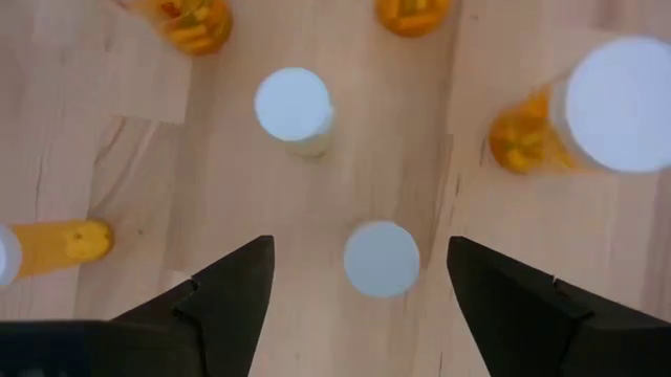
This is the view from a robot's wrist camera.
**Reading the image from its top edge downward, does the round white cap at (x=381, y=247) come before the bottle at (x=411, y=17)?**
No.

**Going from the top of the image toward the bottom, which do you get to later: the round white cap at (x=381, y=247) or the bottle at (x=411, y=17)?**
The round white cap.

